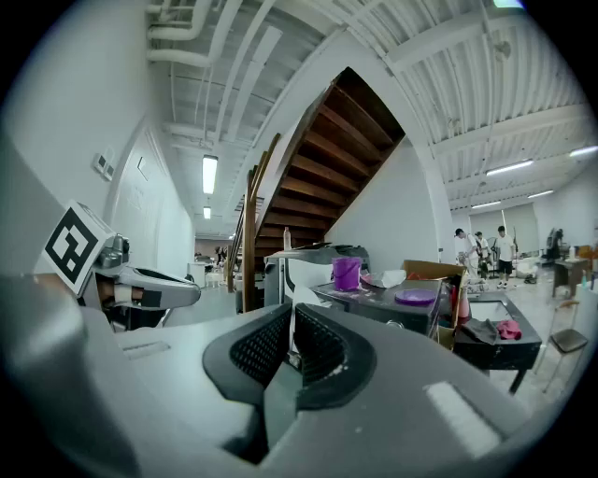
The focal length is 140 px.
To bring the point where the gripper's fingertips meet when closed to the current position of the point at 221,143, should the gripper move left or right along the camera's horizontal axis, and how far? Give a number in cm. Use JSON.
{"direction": "left", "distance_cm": 87.3}

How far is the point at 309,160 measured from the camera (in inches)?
56.26

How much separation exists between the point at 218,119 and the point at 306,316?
1.676 m

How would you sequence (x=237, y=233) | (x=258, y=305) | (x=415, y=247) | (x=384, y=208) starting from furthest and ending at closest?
(x=237, y=233), (x=258, y=305), (x=384, y=208), (x=415, y=247)

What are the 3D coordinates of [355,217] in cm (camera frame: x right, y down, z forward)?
(87.4, -26.2, 199.1)

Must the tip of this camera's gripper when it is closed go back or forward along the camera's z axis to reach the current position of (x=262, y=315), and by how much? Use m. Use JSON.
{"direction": "back", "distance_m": 0.022}

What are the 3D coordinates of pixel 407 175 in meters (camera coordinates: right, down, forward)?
(1.390, -0.746, 1.419)

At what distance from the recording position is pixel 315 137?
1.217m

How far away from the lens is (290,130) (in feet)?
4.232

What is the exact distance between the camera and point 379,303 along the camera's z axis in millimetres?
440

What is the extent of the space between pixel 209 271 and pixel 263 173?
13.389 ft

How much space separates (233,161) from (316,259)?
7.056ft

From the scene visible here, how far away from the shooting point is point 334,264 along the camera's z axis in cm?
75.4

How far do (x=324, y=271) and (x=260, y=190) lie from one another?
151.5 cm

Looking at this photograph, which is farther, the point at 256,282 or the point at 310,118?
the point at 256,282

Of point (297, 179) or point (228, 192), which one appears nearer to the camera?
point (297, 179)

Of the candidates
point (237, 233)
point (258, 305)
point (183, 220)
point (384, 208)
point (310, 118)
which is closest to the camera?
point (310, 118)

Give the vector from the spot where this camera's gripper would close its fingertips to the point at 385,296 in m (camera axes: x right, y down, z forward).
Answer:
(0.382, 0.208, 0.405)

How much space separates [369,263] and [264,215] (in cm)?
143.4

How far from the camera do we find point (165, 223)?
6.456ft

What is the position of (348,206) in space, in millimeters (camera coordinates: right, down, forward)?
(809, -431, 2079)

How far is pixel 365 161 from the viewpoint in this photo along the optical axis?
1650 mm

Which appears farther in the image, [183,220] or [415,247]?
[183,220]

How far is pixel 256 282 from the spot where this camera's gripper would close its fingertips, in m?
2.155

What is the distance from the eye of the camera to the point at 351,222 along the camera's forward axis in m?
2.044

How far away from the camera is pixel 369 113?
1.153 m

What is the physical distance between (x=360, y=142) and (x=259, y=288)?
235.5cm
